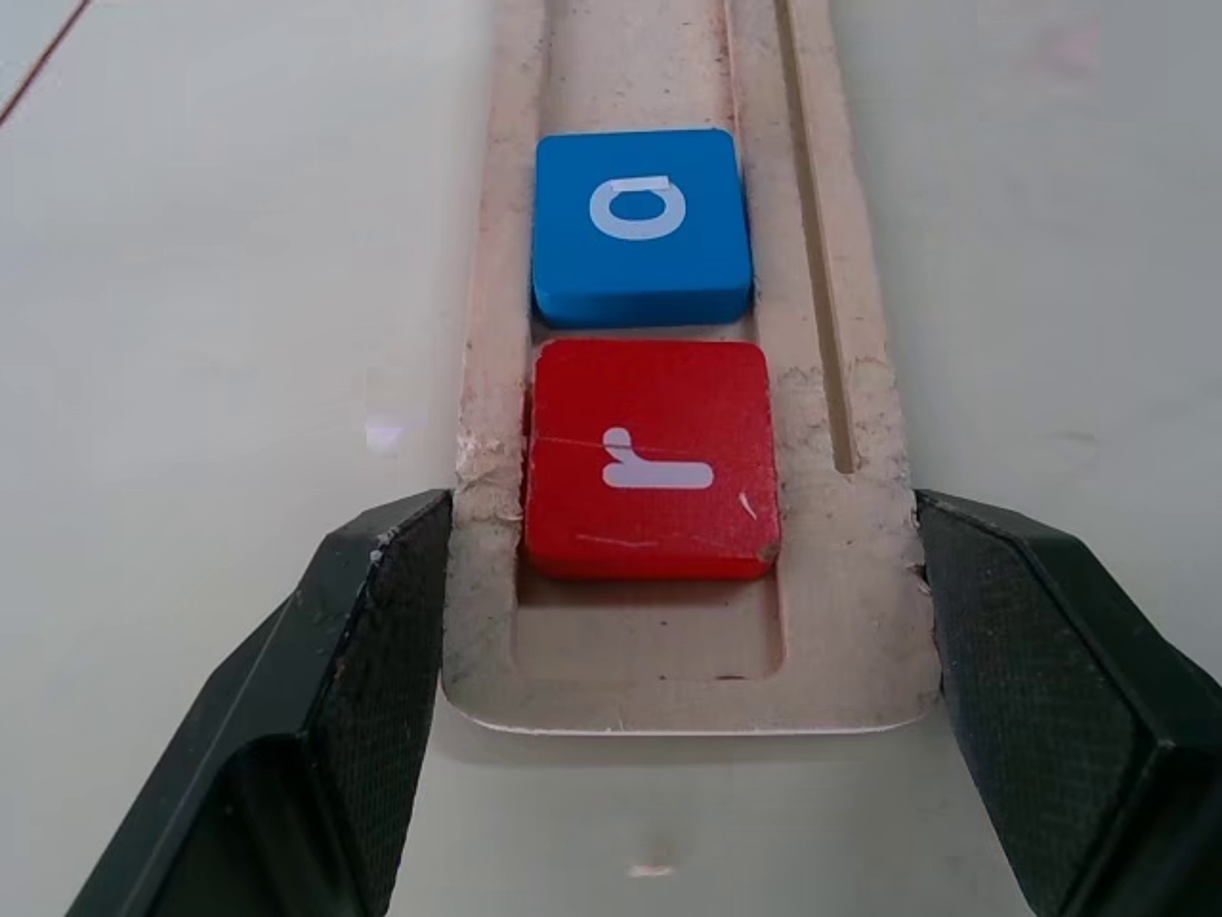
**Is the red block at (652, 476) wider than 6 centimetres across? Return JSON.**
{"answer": false}

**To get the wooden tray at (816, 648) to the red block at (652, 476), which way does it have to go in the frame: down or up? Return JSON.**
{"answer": "up"}

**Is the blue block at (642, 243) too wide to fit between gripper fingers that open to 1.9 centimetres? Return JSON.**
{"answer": true}

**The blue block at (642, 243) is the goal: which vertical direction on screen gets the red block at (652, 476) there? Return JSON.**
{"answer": "up"}

